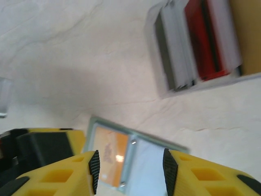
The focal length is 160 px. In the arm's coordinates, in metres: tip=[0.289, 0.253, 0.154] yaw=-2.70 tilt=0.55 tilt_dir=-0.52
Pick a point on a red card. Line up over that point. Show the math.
Red card: at (202, 41)
Going straight down, the gripper lands at: (163, 122)
Error right in the image ≈ 0.046 m
Error up in the image ≈ 0.091 m
Image right, in the arm's axes = (cos(yaw), sin(yaw)) = (cos(-2.70), sin(-2.70)) = (-0.904, -0.427)
Image up, in the arm's axes = (-sin(yaw), cos(yaw)) = (0.427, -0.904)
Move = error right · image right + error up · image up = 0.046 · (-0.904, -0.427) + 0.091 · (0.427, -0.904) = (-0.003, -0.102) m
Goal = tip + move = (0.289, 0.253) + (-0.003, -0.102) = (0.286, 0.151) m
Length of the move = √((-0.003)² + (-0.102)²) = 0.102 m
Lined up before the move (within 0.02 m)? 0.102 ≥ 0.02, so no
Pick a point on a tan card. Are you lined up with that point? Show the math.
Tan card: at (246, 34)
Going straight down, the gripper lands at: (163, 122)
Error right in the image ≈ 0.080 m
Error up in the image ≈ 0.088 m
Image right, in the arm's axes = (cos(yaw), sin(yaw)) = (cos(-2.70), sin(-2.70)) = (-0.904, -0.427)
Image up, in the arm's axes = (-sin(yaw), cos(yaw)) = (0.427, -0.904)
Move = error right · image right + error up · image up = 0.080 · (-0.904, -0.427) + 0.088 · (0.427, -0.904) = (-0.035, -0.114) m
Goal = tip + move = (0.289, 0.253) + (-0.035, -0.114) = (0.254, 0.139) m
Length of the move = √((-0.035)² + (-0.114)²) = 0.119 m
Lined up (within 0.02 m)? 0.119 ≥ 0.02, so no
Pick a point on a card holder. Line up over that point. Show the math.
Card holder: at (163, 142)
Going straight down, the gripper lands at: (163, 122)
Error right in the image ≈ -0.001 m
Error up in the image ≈ -0.030 m
Image right, in the arm's axes = (cos(yaw), sin(yaw)) = (cos(-2.70), sin(-2.70)) = (-0.904, -0.427)
Image up, in the arm's axes = (-sin(yaw), cos(yaw)) = (0.427, -0.904)
Move = error right · image right + error up · image up = -0.001 · (-0.904, -0.427) + (-0.030) · (0.427, -0.904) = (-0.012, 0.028) m
Goal = tip + move = (0.289, 0.253) + (-0.012, 0.028) = (0.277, 0.281) m
Length of the move = √((-0.012)² + 0.028²) = 0.030 m
Lined up before the move (within 0.02 m)? 0.030 ≥ 0.02, so no
